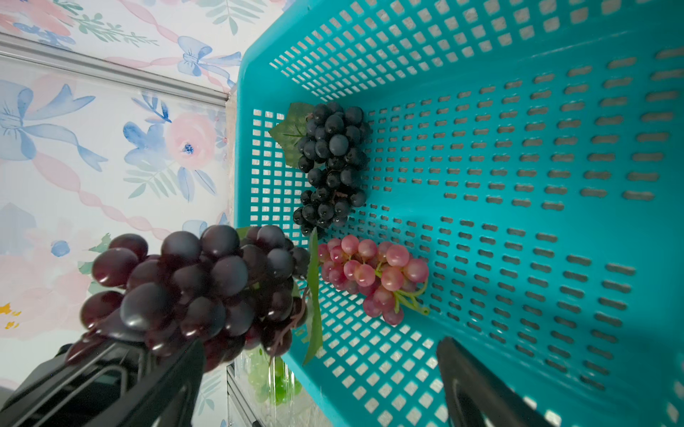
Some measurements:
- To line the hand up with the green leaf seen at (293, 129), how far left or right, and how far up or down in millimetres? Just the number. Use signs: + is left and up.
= 45, 44
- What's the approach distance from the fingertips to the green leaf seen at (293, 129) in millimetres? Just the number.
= 235
